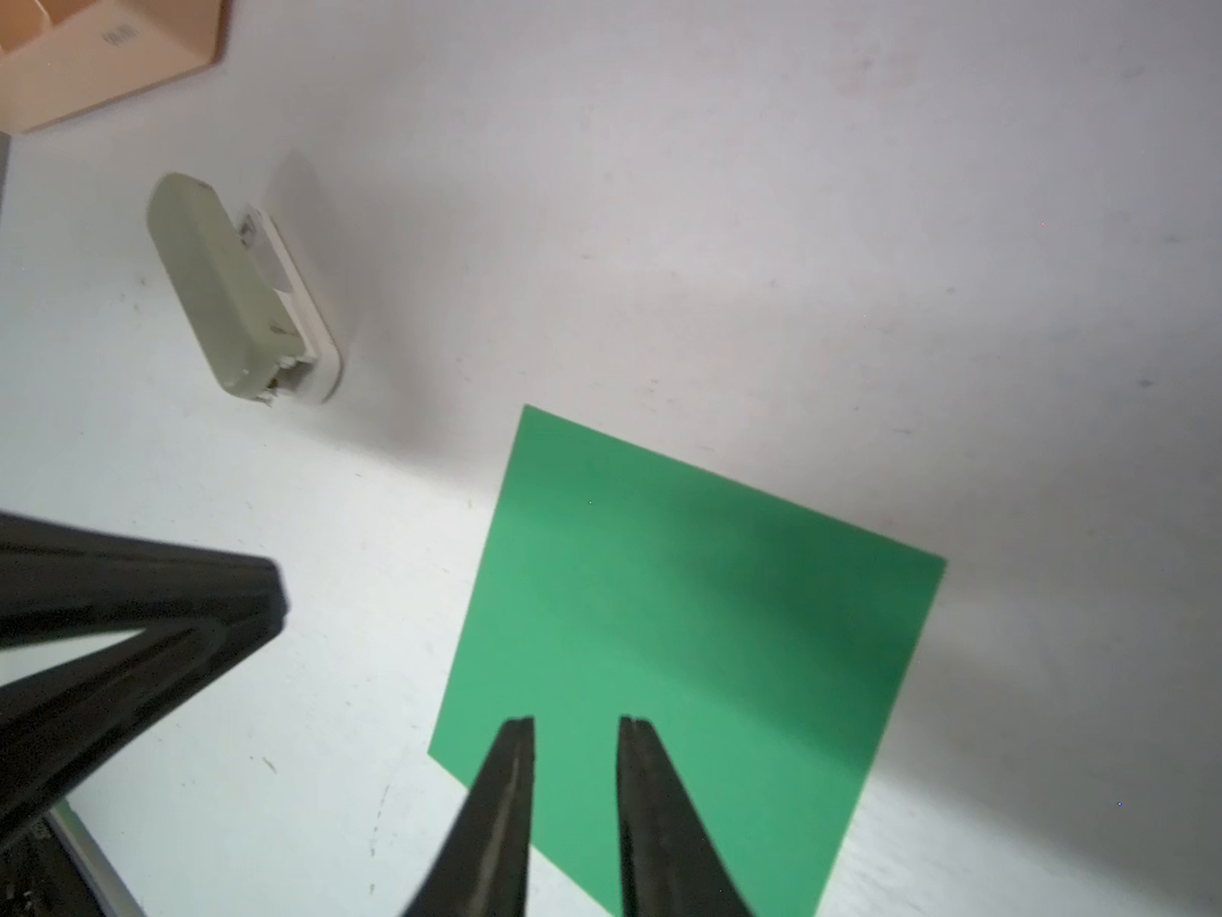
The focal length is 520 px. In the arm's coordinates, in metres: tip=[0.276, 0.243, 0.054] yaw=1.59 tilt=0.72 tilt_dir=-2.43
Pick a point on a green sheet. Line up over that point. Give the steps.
Green sheet: at (675, 600)
Spot straight below the gripper: (660, 668)
Error right in the image ≈ 0.004 m
Error up in the image ≈ 0.018 m
Image right, in the arm's axes = (cos(yaw), sin(yaw)) = (cos(1.59), sin(1.59)) = (-0.019, 1.000)
Image up, in the arm's axes = (-sin(yaw), cos(yaw)) = (-1.000, -0.019)
Move = error right × image right + error up × image up = 0.004 × (-0.019, 1.000) + 0.018 × (-1.000, -0.019) = (-0.018, 0.004) m
New position = tip + move = (0.276, 0.243) + (-0.018, 0.004) = (0.258, 0.247) m
Length of the move = √((-0.018)² + 0.004²) = 0.018 m
Already lined up (within 0.02 m)? 0.018 < 0.02, so yes
